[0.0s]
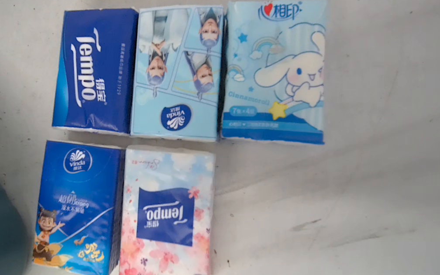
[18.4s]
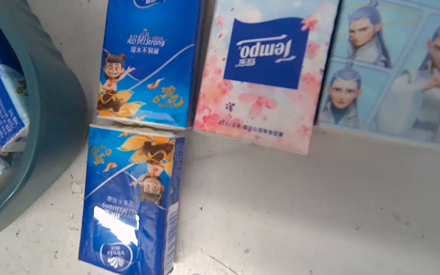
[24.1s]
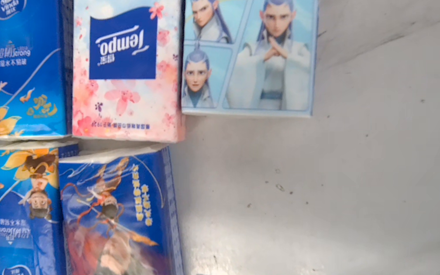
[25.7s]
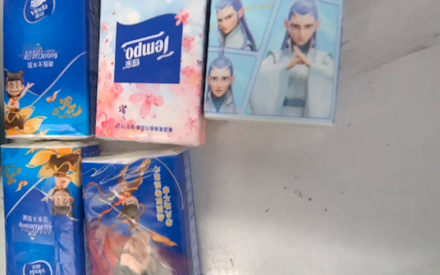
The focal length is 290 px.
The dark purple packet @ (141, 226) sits 13.3 centimetres from the camera.
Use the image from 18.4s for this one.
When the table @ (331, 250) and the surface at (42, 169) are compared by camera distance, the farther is the table @ (331, 250).
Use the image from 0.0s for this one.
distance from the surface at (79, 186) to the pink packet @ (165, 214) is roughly 5.5 centimetres
